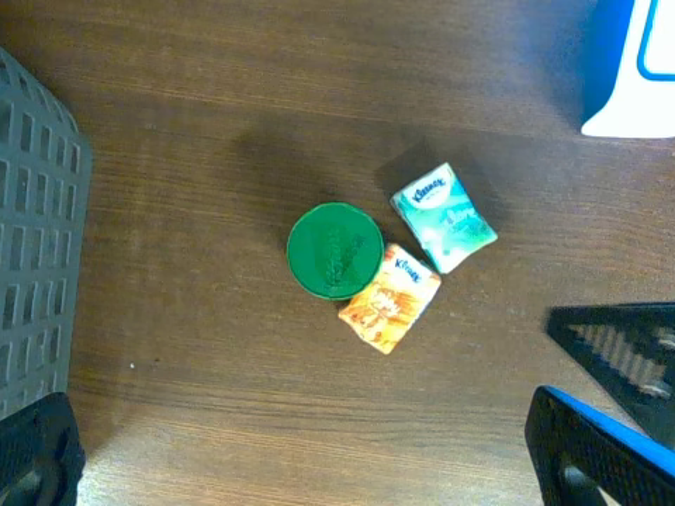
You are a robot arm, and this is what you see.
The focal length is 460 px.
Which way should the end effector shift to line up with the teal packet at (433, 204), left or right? Right.
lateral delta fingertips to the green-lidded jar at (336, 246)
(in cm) 2.2 cm right.
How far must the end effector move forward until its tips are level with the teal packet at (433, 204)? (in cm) 27.1 cm.
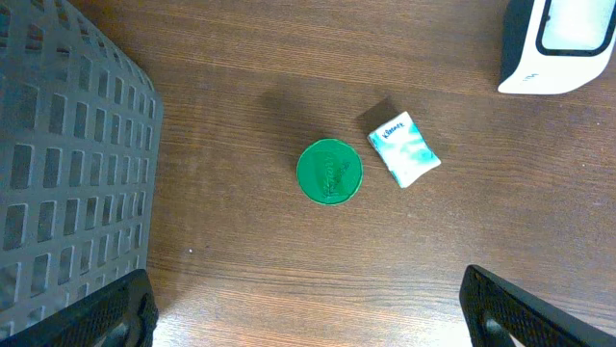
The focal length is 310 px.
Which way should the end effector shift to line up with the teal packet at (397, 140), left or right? Right.
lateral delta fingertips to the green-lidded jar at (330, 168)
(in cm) 2.2 cm right.
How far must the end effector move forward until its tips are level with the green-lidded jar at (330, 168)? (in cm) 21.1 cm.
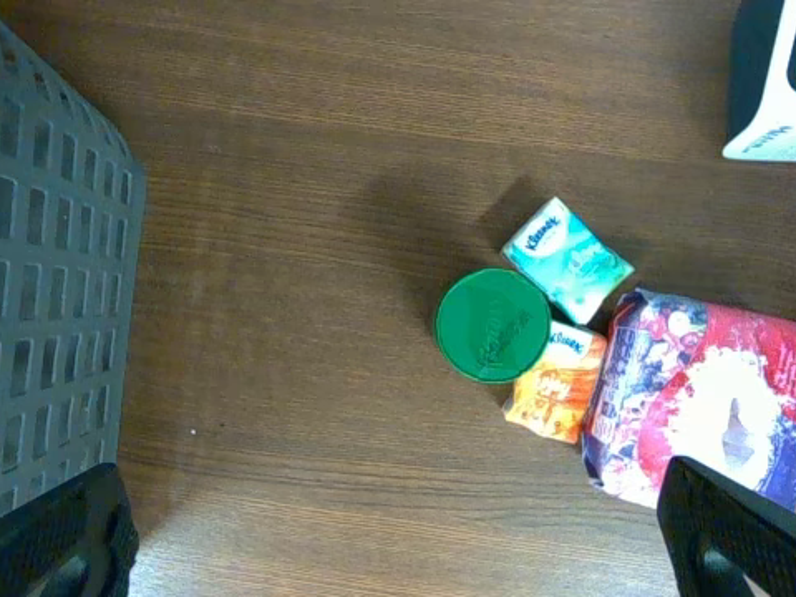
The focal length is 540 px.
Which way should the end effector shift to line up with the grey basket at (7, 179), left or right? Left.
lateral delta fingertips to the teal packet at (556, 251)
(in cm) 10.5 cm right.
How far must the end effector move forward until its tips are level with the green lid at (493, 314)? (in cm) 20.4 cm.
